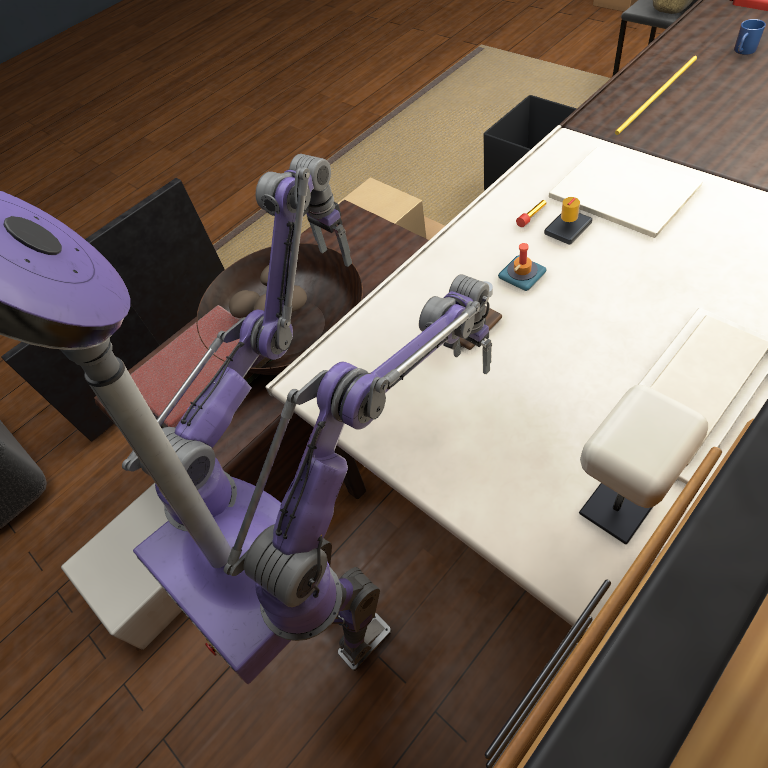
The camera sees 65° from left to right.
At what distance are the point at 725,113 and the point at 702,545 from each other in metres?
2.404

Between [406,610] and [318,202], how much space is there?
1373 mm

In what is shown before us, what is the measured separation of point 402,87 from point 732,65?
7.259 feet

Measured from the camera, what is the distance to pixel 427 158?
3441 mm

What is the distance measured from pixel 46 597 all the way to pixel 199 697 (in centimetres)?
75.2

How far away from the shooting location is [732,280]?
1.695 metres

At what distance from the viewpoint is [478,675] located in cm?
187.1

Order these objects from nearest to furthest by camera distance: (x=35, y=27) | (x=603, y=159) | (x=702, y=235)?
(x=702, y=235)
(x=603, y=159)
(x=35, y=27)

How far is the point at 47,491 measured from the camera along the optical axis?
2513 millimetres

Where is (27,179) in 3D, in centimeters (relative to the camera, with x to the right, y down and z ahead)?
(-238.9, -137.0, 400.4)

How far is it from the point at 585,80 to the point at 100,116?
11.107 feet

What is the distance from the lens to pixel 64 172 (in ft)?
13.081

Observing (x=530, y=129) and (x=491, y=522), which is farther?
(x=530, y=129)

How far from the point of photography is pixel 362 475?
7.678 ft

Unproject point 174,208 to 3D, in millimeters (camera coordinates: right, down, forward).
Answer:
(-881, -738, 2513)

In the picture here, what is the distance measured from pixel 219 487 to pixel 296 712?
988 mm

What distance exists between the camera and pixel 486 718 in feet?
5.907

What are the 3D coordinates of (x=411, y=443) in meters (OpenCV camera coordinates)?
(0.071, 0.153, 1.538)

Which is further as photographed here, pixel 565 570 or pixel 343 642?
pixel 343 642

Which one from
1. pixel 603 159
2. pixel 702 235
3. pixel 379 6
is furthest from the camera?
pixel 379 6

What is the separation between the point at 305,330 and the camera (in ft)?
6.732

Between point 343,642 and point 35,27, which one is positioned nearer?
point 343,642

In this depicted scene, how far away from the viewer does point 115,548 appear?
206.6 cm
